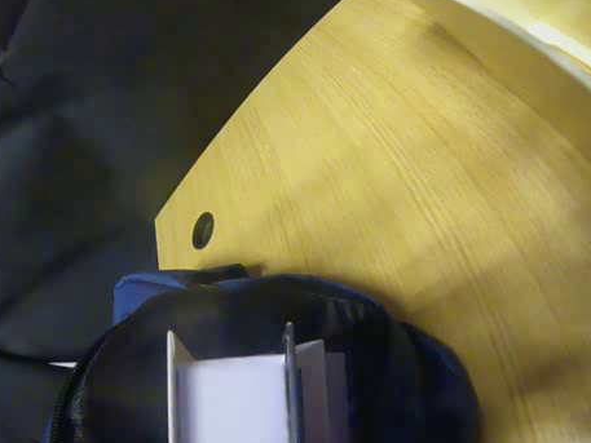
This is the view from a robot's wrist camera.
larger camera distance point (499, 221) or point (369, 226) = Point (369, 226)
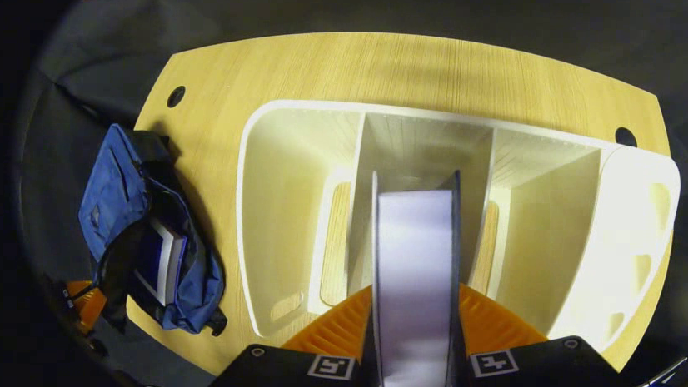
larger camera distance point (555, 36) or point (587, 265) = Point (555, 36)
